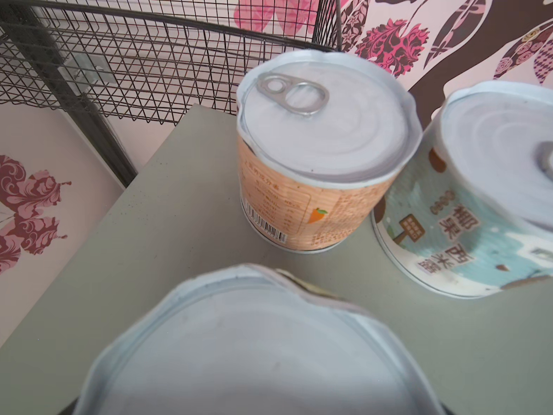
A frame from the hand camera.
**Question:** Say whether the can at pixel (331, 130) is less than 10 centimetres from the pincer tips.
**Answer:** Yes

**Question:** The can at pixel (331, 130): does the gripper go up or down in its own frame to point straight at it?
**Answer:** Up

